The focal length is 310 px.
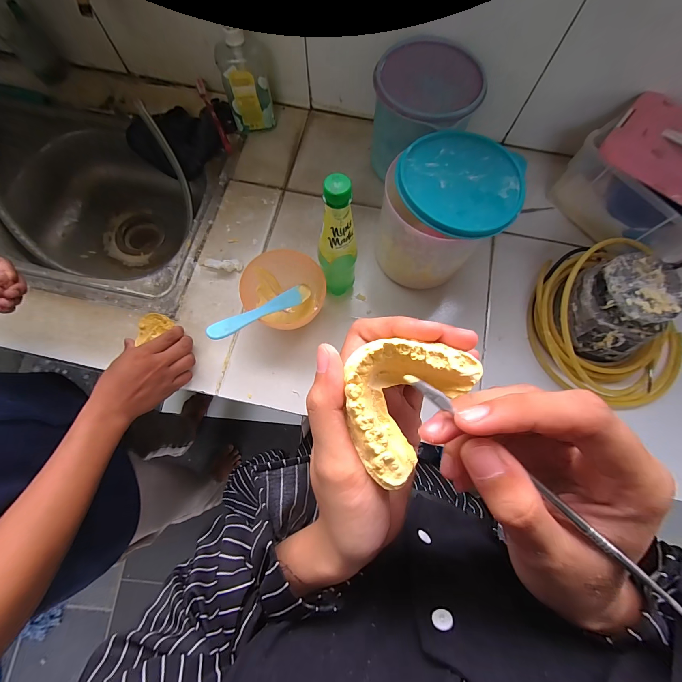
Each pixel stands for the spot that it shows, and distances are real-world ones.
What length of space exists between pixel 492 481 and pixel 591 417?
41 mm

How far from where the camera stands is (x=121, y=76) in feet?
2.152

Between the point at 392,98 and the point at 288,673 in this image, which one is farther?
the point at 392,98

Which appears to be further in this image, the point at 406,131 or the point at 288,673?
the point at 406,131

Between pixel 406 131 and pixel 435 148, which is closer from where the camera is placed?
pixel 435 148

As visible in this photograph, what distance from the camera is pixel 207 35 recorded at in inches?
22.54

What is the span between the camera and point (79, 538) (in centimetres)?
44.2

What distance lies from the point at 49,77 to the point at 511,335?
41.63 inches

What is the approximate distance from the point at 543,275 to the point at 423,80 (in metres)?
0.354

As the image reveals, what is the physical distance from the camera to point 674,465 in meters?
0.508

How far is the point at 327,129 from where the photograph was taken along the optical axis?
62.0 centimetres

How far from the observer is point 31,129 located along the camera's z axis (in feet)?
2.164

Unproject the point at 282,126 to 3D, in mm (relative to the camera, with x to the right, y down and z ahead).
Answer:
(-120, -439, 627)

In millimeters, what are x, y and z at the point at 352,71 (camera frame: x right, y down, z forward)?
(22, -499, 566)

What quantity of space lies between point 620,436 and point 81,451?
0.487 meters

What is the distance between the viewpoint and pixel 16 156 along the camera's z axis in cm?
60.6

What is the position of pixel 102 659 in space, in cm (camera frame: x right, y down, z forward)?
(-16.8, 22.5, 21.6)

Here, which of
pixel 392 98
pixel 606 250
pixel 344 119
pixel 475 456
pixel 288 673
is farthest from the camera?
pixel 344 119

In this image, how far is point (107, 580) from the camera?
1152mm

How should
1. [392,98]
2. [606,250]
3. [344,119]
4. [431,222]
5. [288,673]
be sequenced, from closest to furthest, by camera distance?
[288,673] < [431,222] < [392,98] < [606,250] < [344,119]

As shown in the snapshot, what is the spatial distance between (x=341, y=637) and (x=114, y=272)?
2.467 feet

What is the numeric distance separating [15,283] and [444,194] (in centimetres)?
56.8

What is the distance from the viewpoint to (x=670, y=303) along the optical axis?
0.404 metres
